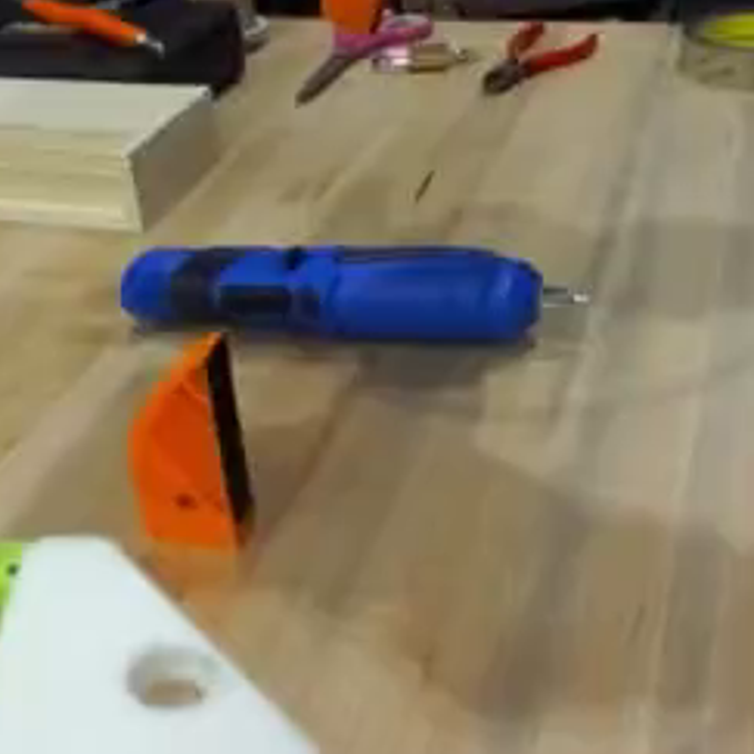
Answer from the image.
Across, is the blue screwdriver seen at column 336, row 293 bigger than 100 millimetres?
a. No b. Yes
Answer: a
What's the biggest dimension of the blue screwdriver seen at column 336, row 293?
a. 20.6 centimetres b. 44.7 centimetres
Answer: a
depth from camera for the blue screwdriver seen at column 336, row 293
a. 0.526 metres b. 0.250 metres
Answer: a
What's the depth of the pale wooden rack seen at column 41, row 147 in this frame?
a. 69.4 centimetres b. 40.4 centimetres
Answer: a
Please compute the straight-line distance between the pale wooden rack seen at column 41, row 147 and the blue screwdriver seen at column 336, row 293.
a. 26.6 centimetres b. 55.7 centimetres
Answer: a
